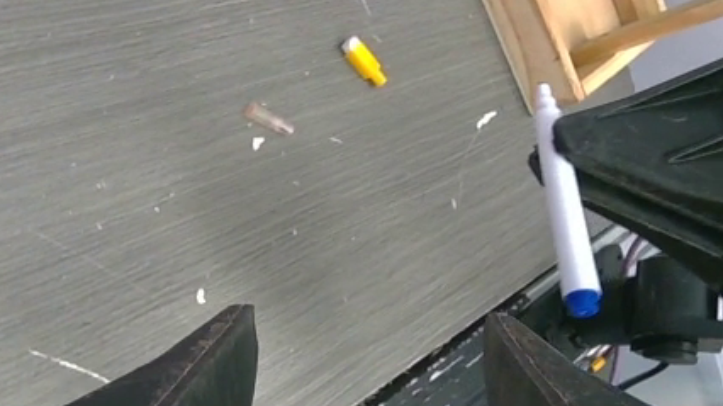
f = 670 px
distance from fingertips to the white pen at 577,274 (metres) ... 0.068
